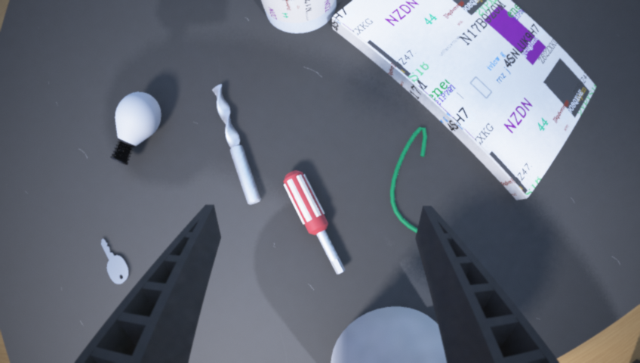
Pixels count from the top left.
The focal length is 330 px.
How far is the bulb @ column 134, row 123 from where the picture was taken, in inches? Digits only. 8.5
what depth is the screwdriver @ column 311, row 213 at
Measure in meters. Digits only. 0.215
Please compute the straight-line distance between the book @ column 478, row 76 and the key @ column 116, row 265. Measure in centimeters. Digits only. 32.6
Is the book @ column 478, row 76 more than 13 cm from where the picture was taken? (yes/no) Yes
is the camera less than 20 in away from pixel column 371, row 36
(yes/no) Yes
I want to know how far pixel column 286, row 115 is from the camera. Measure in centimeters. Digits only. 24.2
